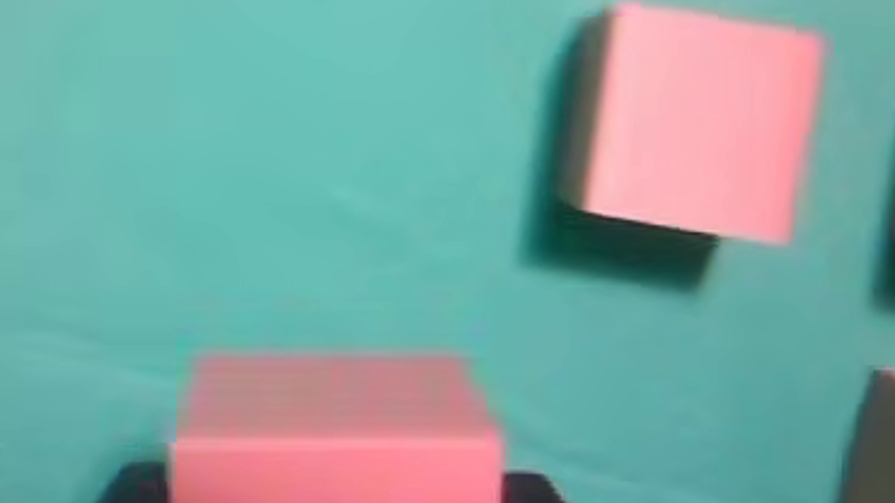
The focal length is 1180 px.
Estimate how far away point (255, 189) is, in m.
0.206
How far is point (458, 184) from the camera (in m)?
0.204
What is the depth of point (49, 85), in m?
0.206
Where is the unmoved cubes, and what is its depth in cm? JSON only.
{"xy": [693, 124], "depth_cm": 17.3}
